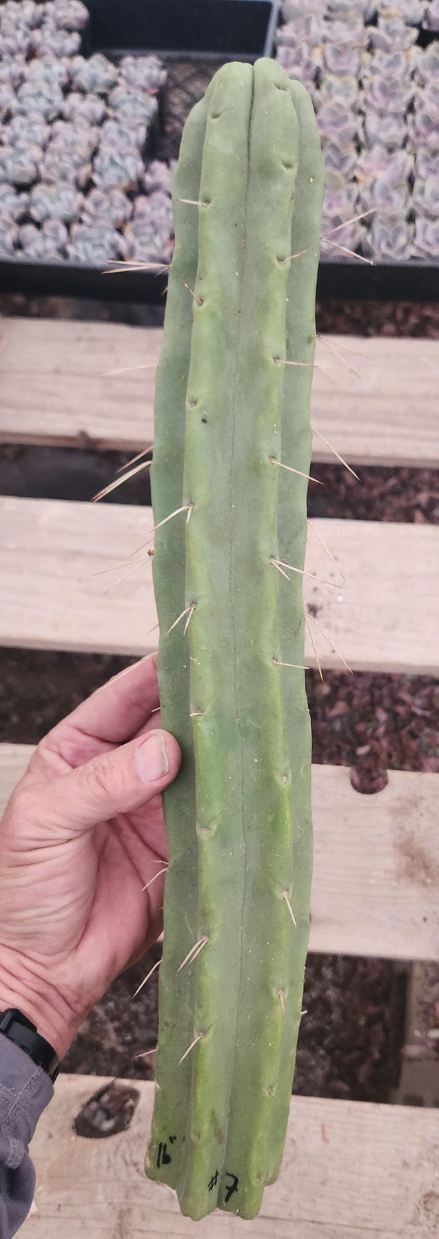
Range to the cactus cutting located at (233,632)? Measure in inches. 13.6 in
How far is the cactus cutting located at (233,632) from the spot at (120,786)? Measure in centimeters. 9.3 cm
